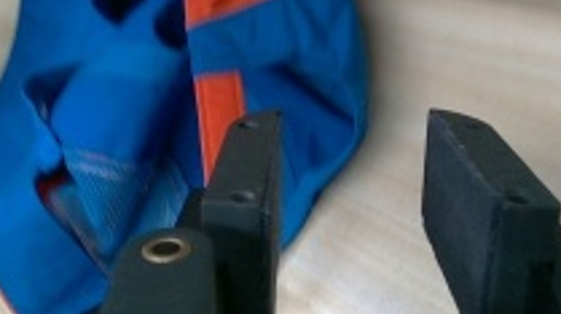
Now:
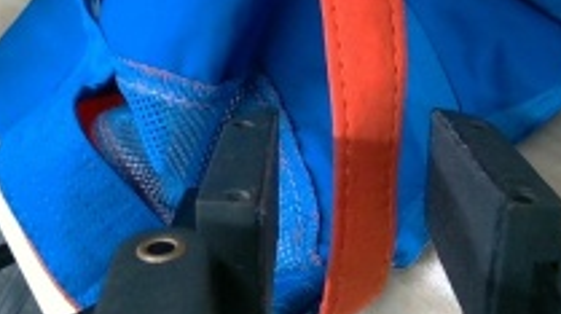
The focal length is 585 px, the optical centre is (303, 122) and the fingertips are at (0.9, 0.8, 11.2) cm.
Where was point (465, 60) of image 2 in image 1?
[295, 142]
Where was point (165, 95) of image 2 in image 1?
[102, 172]
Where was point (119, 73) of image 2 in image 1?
[67, 158]
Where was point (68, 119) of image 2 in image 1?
[29, 193]
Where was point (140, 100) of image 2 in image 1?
[84, 177]
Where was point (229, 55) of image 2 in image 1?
[146, 143]
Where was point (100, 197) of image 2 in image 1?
[52, 249]
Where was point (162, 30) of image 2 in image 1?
[100, 127]
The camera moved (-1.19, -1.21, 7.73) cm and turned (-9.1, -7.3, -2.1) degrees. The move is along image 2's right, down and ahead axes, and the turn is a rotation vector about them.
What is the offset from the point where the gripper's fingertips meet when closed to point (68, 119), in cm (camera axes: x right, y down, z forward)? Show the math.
Same point in image 1: (29, 193)
Lens distortion: small
Without the rotation = (29, 193) rotated by (9.1, 7.3, 2.1) degrees = (116, 90)
Shift in x = 116 - 68 = 48 px
Pixels from centre = 116 - 303 = -187 px
Depth = (focal length * move right - pixels from centre * move ahead) / shift = (585 * (-1.19) - (-187) * 7.73) / 48 = (-696.15 - (-1445.51)) / 48 = 749.36 / 48 = 15.6 cm
Right of the camera = (x - centre x) * depth / focal length = (68 - 303) * 15.6 / 585 = -6.3 cm
Down from the camera = (y - centre y) * depth / focal length = (119 - 122) * 15.6 / 585 = -0.1 cm
Offset = (right, down, depth) - fingertips = (-6.3, -0.1, 15.6) - (0.9, 0.8, 11.2) = (-7.2, -0.9, 4.4) cm
Is that point where the fingertips would close? no
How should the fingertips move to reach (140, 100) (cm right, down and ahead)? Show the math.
Same point in image 1: (84, 177)
Lens distortion: small
Without the rotation = (84, 177) rotated by (9.1, 7.3, 2.1) degrees = (166, 77)
Shift in x = 166 - 140 = 26 px
Pixels from centre = 166 - 303 = -137 px
Depth = (focal length * move right - pixels from centre * move ahead) / shift = (585 * (-1.19) - (-137) * 7.73) / 26 = (-696.15 - (-1059.01)) / 26 = 362.86 / 26 = 14.0 cm
Right of the camera = (x - centre x) * depth / focal length = (140 - 303) * 14.0 / 585 = -3.9 cm
Down from the camera = (y - centre y) * depth / focal length = (100 - 122) * 14.0 / 585 = -0.5 cm
Offset = (right, down, depth) - fingertips = (-3.9, -0.5, 14.0) - (0.9, 0.8, 11.2) = (-4.8, -1.3, 2.8) cm
Is that point where the fingertips would close? no
